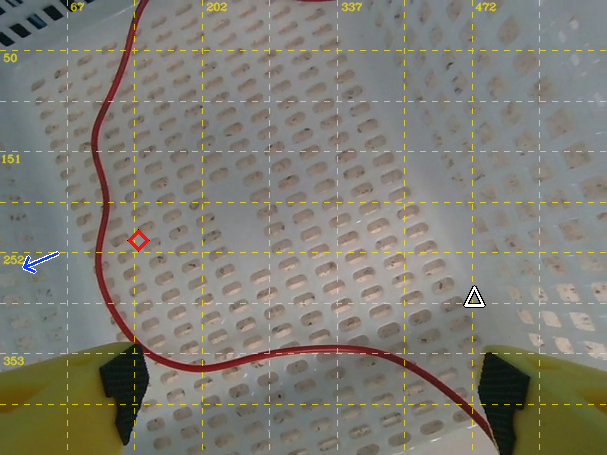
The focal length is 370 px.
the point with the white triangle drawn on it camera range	17 centimetres
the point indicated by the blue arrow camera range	18 centimetres
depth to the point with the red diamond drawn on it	19 centimetres
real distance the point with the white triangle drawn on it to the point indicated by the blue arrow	21 centimetres
